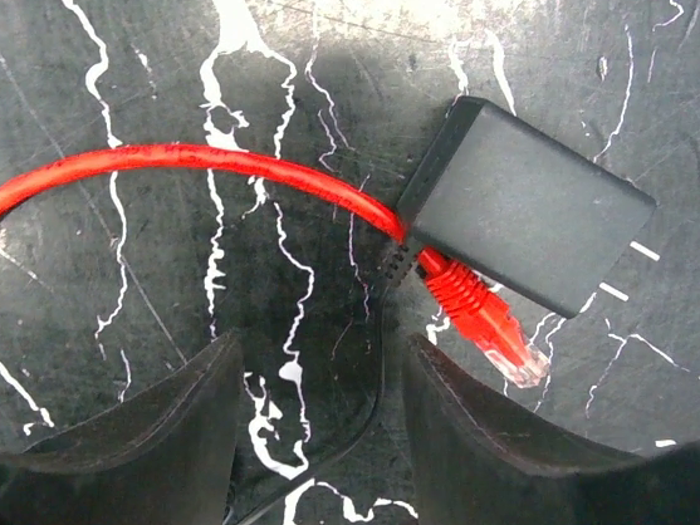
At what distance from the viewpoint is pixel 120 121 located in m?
0.140

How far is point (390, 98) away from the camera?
141 mm

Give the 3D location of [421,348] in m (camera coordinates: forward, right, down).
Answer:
(0.130, 0.017, 0.021)

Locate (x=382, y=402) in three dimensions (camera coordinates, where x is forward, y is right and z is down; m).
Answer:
(0.170, 0.010, 0.044)

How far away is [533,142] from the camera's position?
0.123 m

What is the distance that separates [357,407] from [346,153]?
7.9 cm

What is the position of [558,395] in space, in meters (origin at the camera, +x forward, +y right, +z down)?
(0.172, 0.066, 0.042)

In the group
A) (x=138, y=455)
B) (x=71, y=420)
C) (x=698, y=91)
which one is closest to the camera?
(x=138, y=455)

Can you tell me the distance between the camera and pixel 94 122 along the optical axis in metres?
0.140

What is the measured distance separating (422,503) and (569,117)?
103 mm

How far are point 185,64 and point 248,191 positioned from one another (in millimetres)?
35

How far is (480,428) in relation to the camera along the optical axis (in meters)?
0.083

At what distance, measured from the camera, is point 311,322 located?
0.527ft

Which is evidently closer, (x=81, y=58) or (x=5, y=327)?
(x=81, y=58)

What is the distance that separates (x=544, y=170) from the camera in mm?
124

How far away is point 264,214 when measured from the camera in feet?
0.491

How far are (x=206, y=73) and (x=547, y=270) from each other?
3.82 inches

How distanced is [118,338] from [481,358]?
11.0cm

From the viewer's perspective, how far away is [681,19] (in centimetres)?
13.8

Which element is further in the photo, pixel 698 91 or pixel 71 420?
pixel 71 420

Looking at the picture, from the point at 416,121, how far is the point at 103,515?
0.117 meters

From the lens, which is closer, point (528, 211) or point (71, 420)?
point (528, 211)

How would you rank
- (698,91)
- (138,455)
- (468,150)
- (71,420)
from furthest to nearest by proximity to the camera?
(71,420) > (698,91) > (468,150) > (138,455)
